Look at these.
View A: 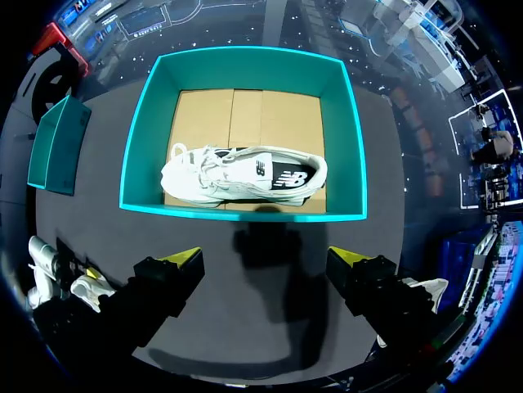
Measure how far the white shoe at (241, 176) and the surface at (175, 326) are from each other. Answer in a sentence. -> The distance is about 16.7 inches.
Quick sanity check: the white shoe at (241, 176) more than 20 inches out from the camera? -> no
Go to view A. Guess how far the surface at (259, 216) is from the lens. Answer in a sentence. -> Its depth is about 8.2 inches.
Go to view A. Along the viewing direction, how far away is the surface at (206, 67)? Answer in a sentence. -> The camera is 11.0 inches from the surface at (206, 67).
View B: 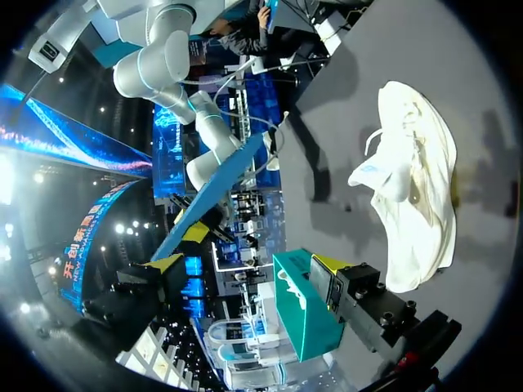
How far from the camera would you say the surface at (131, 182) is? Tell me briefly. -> Approximately 171.0 inches.
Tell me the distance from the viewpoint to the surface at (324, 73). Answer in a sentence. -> The depth is 14.9 inches.
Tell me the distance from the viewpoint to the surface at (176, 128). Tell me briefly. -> 102.1 inches from the camera.
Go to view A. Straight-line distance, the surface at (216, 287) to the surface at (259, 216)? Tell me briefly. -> About 9.3 inches, straight-line.
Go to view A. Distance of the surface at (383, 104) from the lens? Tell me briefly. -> Somewhere near 16.3 inches.
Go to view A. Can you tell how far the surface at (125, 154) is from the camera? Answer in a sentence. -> I'd estimate 8.0 inches.
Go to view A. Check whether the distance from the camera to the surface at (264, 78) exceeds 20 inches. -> no
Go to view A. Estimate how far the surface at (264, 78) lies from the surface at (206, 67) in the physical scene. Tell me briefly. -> Straight line: 5.1 inches.
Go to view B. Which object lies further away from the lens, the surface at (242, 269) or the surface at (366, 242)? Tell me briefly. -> Looks like the surface at (242, 269).
